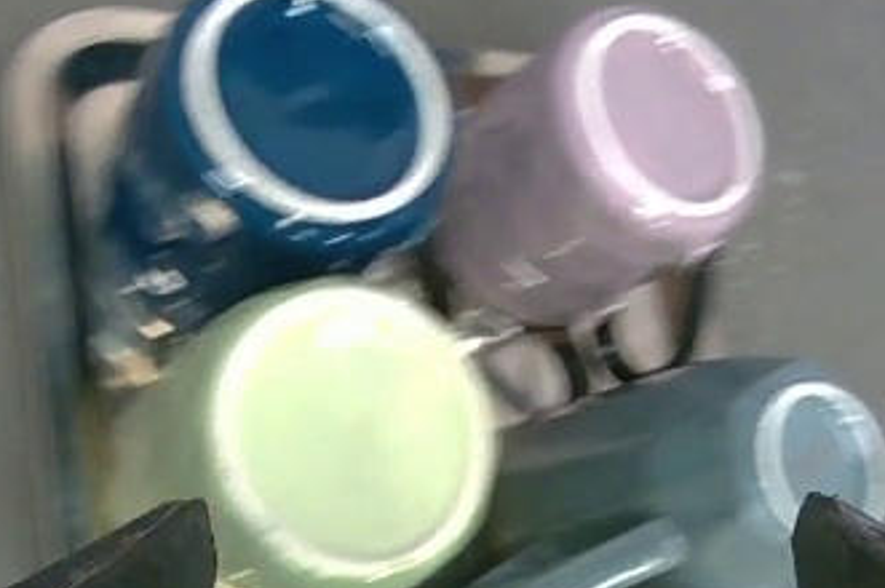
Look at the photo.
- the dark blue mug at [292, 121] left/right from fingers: 54 mm left
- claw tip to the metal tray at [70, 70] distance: 247 mm
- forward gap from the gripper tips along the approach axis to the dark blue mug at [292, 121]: 144 mm
